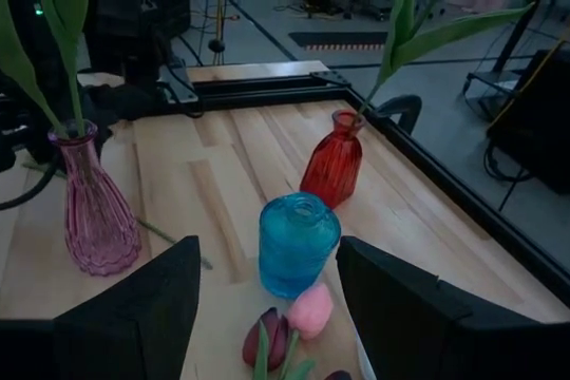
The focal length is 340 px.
Input: Suppose the image were accidentally flipped horizontally. Would the pink vase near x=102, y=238 then show up to the right or left of the broad leaf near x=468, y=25?
Output: right
Input: Dragging a cursor across the photo from the left edge to the right edge, which would it pass first, the broad leaf or the pink vase?
Output: the pink vase
Input: With scissors working down from the picture's top, which of the pink vase or the broad leaf do they reach first?
Output: the broad leaf
